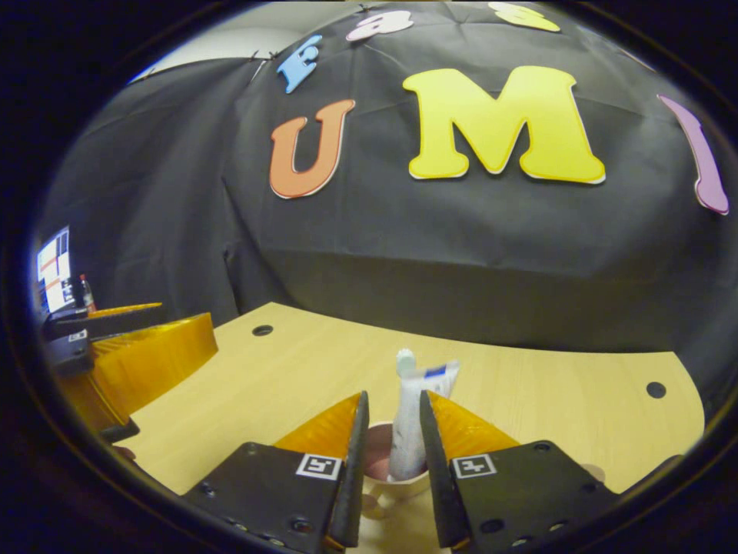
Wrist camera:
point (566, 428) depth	20cm
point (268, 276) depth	81cm
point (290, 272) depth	72cm
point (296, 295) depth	73cm
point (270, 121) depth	66cm
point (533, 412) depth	26cm
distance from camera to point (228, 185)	77cm
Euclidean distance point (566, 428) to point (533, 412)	7cm
